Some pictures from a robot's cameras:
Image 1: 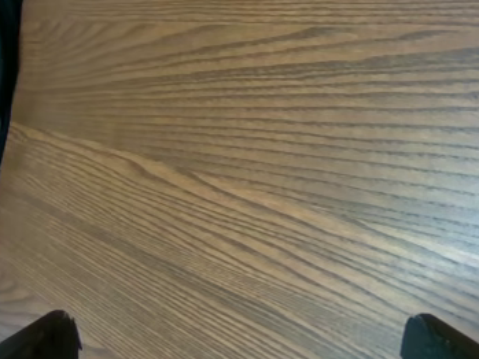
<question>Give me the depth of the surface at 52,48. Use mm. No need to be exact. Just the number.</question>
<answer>490</answer>
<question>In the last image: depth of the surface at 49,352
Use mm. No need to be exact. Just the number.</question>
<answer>82</answer>
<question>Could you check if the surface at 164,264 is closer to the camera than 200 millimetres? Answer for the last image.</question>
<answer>Nope</answer>
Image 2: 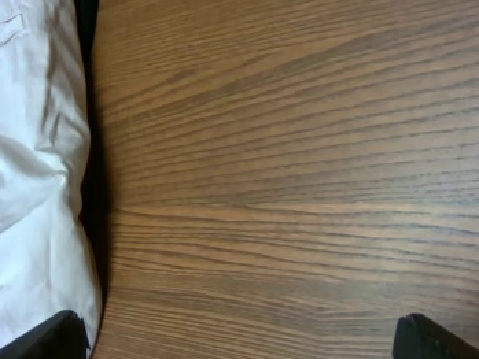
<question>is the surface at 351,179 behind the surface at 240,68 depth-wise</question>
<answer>Nope</answer>
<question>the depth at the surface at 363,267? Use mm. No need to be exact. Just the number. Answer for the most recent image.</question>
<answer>302</answer>
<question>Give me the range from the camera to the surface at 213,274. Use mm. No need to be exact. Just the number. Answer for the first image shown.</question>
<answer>323</answer>
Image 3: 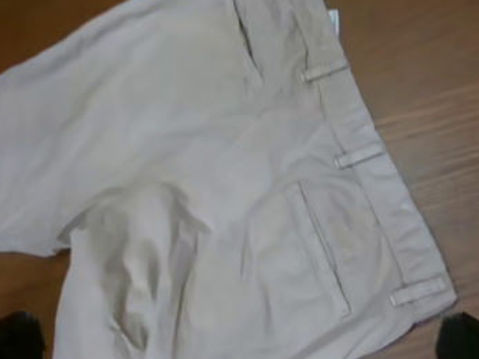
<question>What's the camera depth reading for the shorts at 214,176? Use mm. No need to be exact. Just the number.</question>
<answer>515</answer>
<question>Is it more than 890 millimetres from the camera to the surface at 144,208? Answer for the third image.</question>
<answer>Nope</answer>
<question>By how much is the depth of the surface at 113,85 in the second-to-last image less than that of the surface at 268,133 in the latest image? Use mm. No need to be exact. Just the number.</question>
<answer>67</answer>
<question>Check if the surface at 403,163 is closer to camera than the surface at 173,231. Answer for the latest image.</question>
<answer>Yep</answer>
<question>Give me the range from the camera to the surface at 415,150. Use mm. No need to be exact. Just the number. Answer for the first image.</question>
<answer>255</answer>
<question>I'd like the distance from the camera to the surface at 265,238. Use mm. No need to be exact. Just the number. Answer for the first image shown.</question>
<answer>303</answer>
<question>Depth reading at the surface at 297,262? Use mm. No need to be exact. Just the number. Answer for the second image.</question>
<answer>325</answer>
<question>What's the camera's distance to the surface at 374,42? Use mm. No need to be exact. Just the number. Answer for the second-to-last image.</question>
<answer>312</answer>
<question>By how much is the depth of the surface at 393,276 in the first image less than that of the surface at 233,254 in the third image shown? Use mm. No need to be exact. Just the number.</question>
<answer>235</answer>
